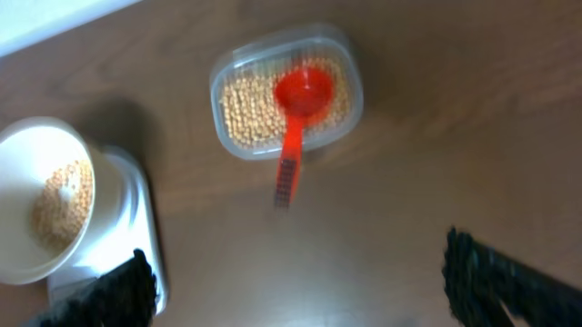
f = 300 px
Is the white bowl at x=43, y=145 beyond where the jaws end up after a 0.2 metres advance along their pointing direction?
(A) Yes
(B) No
(A) Yes
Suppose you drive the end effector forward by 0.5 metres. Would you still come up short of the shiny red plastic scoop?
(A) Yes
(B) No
(B) No
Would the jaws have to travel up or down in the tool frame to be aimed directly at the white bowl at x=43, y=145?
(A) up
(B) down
(B) down
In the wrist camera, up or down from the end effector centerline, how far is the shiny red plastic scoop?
Up: 0.007 metres.
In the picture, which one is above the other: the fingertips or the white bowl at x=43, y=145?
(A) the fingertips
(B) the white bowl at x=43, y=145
(B) the white bowl at x=43, y=145
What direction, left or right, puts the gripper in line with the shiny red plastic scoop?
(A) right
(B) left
(A) right
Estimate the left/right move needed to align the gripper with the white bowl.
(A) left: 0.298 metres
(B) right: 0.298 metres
(A) left: 0.298 metres
